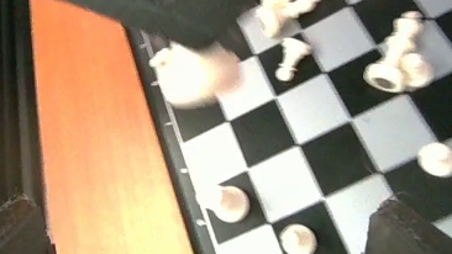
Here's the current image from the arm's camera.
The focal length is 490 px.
Estimate depth: the white pawn at (294, 49). 10.9 inches
Is the cream-white pawn at (190, 75) beyond where the jaws end up after a 1.6 inches advance along their pointing direction? no
State the lateral offset of the board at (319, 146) with respect to the gripper tips. right by 2.4 inches
Report the distance the board lies ahead of the fingertips along the gripper's heading. 5.7 inches
Give the two-axis move, ignoring depth, that centers the gripper on the cream-white pawn at (190, 75). left by 0.1 inches, up by 0.8 inches
Please say if the white pawn at (294, 49) is on the left or right of the tool. right
